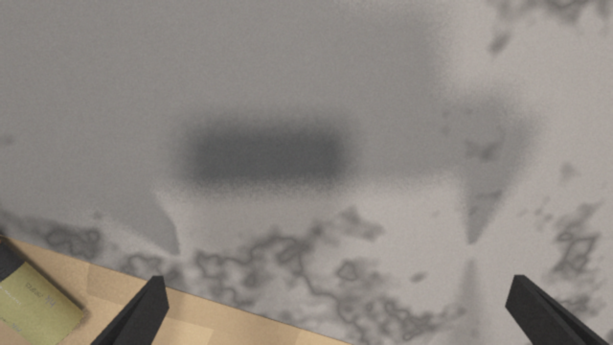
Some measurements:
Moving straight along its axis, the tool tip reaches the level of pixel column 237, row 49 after 2 cm.
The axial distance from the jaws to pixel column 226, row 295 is 2 cm.
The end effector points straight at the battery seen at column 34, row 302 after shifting 9 cm left and 1 cm down.
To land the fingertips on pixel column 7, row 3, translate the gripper 8 cm left, 7 cm up and 2 cm forward.
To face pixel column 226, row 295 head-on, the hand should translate 4 cm left and 2 cm down.
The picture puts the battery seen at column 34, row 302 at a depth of 10 cm.
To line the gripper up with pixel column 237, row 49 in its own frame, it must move 6 cm up.
